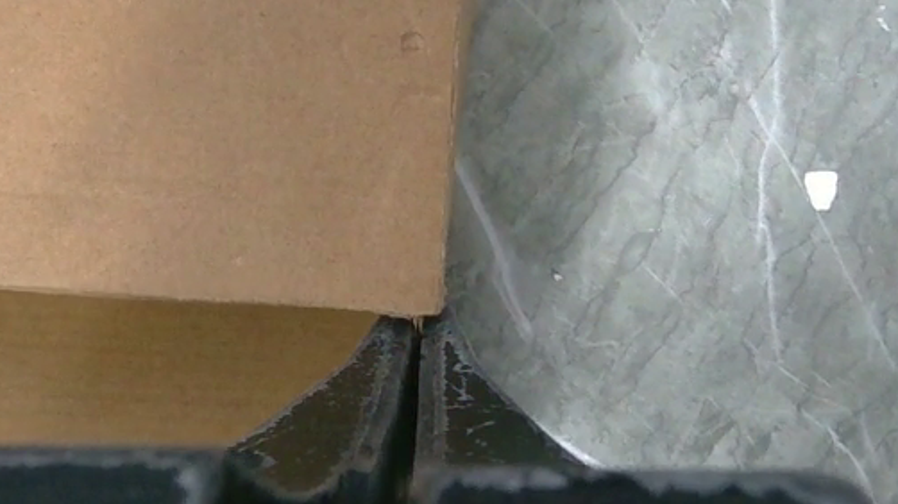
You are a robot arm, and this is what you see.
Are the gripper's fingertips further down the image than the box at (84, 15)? Yes
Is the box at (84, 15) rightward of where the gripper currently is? No
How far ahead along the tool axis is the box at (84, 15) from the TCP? Roughly 20 millimeters
